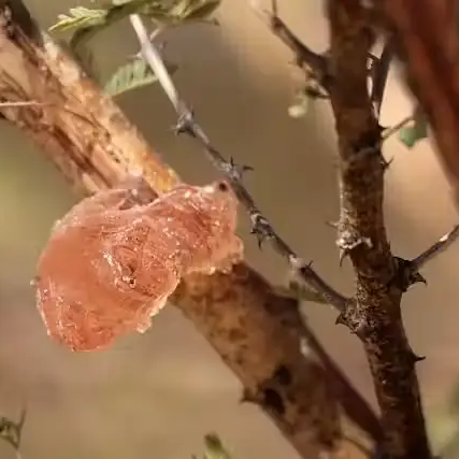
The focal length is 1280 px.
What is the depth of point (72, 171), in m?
0.328
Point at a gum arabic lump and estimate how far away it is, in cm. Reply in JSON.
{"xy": [128, 260], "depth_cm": 28.8}
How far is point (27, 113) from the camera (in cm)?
32.2
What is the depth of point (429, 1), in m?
0.195
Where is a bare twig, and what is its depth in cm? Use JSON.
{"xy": [231, 172], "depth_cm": 29.0}
